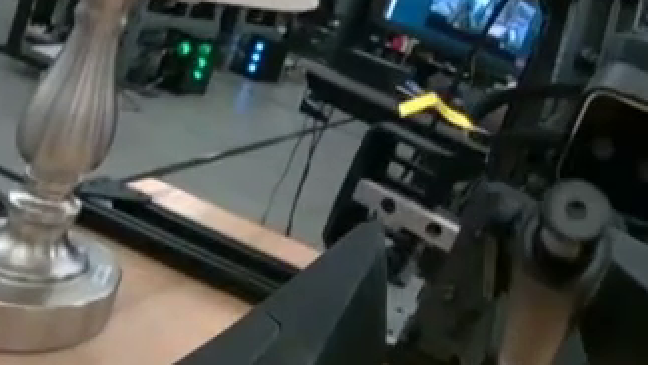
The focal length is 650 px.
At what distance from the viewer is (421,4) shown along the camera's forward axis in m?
1.21

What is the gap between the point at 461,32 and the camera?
132.9 centimetres

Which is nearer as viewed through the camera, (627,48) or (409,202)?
(409,202)

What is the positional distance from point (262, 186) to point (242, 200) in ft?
1.03

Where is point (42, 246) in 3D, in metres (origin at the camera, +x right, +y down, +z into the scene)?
(-0.188, 0.042, 0.472)

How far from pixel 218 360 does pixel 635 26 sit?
1.384 feet

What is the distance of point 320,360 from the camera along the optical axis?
6.5cm

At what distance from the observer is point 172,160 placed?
359.2 centimetres

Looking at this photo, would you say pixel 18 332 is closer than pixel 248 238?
Yes

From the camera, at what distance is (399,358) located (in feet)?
1.85

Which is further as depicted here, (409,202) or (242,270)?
(242,270)

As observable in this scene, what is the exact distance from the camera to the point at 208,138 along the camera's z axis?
13.696 feet

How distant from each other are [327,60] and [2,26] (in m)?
4.48

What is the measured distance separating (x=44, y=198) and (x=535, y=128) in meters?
0.33

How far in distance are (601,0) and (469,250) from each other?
26.4cm

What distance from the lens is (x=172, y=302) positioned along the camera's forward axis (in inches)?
22.01

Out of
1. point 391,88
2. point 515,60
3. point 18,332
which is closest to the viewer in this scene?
point 18,332

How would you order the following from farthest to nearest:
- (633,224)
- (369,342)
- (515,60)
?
(515,60)
(633,224)
(369,342)

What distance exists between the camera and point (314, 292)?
80mm

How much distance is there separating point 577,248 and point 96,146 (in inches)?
16.42

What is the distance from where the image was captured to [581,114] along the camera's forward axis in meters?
0.23

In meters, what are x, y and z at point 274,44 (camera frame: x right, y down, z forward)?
(-0.449, -1.286, 6.054)

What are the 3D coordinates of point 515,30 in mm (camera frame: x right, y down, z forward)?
(446, -353, 1441)
